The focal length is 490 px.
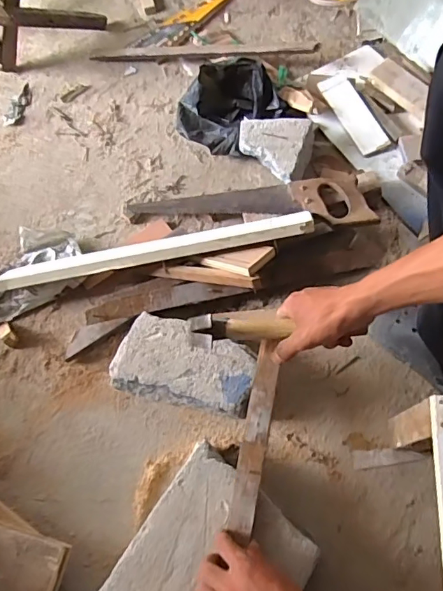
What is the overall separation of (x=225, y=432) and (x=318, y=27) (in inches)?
34.32

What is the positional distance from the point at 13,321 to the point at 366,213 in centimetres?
60.5

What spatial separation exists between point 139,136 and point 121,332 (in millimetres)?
410

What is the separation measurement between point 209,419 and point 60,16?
876mm

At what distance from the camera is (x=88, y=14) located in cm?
105.2

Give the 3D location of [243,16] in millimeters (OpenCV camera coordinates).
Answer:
(54, -637, 1069)

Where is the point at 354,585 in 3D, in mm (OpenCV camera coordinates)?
(174, 367, 635)

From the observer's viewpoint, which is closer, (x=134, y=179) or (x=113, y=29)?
(x=134, y=179)

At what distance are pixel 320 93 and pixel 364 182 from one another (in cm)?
22.5

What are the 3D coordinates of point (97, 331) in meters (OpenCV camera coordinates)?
(-0.190, 0.053, 0.786)

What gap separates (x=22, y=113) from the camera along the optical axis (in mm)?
1020

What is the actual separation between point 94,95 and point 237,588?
36.42 inches

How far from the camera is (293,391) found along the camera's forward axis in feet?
2.432

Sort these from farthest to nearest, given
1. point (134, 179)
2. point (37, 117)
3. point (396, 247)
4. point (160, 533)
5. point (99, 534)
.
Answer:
point (37, 117) → point (134, 179) → point (396, 247) → point (99, 534) → point (160, 533)

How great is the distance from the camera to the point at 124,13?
3.615 ft

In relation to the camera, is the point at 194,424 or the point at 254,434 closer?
the point at 254,434

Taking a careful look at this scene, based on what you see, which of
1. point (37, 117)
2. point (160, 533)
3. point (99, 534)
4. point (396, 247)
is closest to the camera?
point (160, 533)

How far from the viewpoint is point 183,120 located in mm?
914

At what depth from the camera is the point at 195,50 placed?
3.252 feet

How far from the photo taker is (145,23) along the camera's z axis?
108.7cm

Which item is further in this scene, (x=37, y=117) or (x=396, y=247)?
(x=37, y=117)

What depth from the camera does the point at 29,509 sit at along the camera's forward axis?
730 mm

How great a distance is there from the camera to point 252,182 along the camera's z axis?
2.944ft
